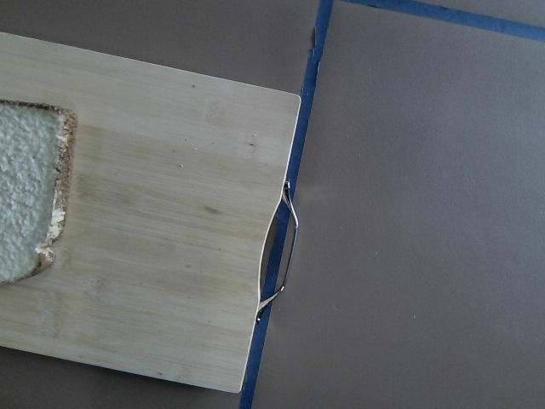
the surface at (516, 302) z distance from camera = 33 cm
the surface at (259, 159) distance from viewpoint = 31 cm
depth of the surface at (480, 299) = 33 cm
